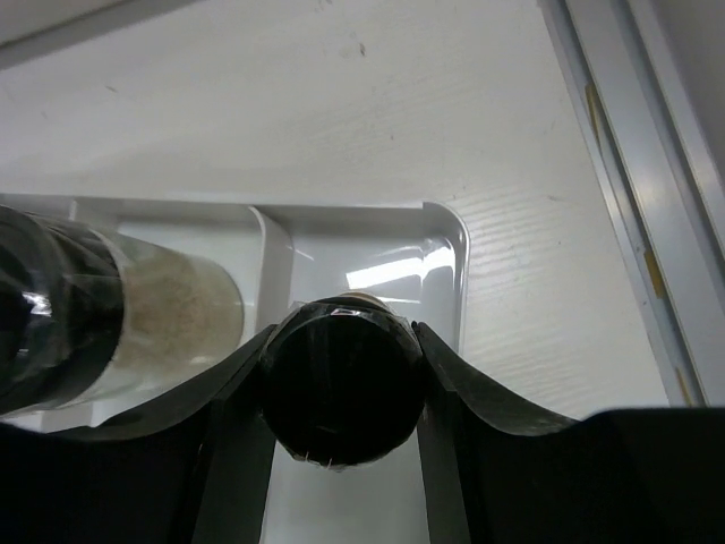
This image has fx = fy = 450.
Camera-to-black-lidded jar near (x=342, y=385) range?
approx. 11.0 cm

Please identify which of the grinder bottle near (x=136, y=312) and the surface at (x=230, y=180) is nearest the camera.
the grinder bottle near (x=136, y=312)

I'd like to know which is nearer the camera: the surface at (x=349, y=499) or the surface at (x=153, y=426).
the surface at (x=153, y=426)

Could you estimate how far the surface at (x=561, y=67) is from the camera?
approx. 22.2 cm

